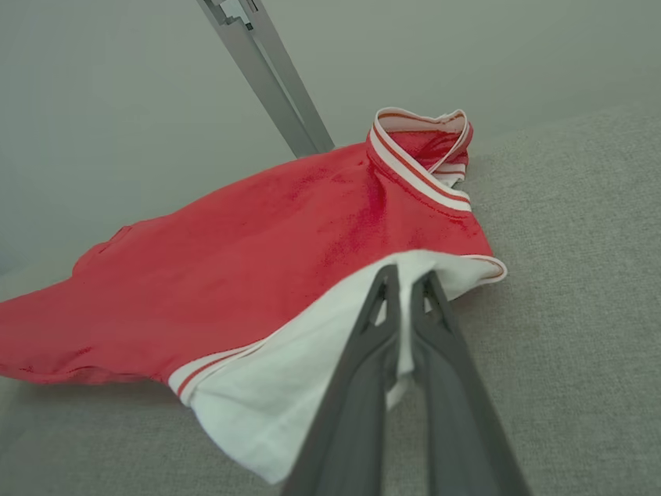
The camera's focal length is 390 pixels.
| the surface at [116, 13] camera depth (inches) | 22.4 |
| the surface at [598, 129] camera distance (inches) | 10.9 |
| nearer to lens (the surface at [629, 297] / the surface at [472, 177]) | surface at [629, 297] |
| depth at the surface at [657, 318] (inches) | 6.5 |
